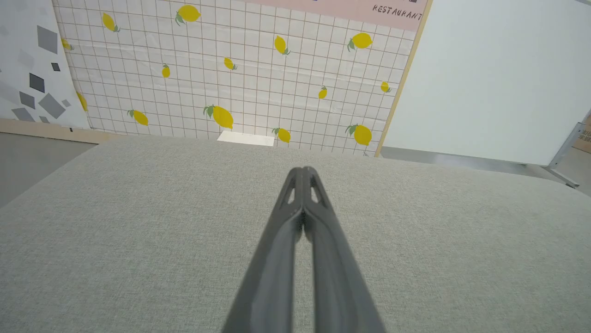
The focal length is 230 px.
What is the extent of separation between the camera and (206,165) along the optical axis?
355 mm

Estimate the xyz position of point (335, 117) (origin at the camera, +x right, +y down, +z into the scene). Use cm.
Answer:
(16.7, -16.2, 91.6)

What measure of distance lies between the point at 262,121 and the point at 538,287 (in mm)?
858

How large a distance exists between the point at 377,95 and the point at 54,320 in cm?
94.9

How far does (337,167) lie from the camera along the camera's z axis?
403mm

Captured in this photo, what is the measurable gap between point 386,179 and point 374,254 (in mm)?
173

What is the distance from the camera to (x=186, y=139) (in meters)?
0.436

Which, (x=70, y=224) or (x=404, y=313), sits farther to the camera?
(x=70, y=224)

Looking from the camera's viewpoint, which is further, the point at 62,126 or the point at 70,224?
the point at 62,126

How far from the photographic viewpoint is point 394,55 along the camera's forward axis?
79.9 cm

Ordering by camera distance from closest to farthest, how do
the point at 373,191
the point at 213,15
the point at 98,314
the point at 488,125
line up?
the point at 98,314
the point at 373,191
the point at 213,15
the point at 488,125

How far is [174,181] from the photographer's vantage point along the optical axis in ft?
1.028

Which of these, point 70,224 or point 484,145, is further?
point 484,145

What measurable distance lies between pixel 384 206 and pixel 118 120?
1083mm

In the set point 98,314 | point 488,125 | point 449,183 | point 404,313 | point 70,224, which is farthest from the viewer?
point 488,125

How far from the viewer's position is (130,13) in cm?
72.3

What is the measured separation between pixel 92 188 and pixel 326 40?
76.3 cm

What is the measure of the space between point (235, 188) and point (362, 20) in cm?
73.3

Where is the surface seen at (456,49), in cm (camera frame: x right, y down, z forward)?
(67.9, -45.0, 91.8)

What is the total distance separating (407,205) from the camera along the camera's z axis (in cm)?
32.7

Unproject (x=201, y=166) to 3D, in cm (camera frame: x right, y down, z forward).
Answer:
(-14.6, 1.4, 35.2)

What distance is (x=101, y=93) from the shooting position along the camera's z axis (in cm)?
86.5

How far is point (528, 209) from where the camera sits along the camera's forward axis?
36.0 centimetres
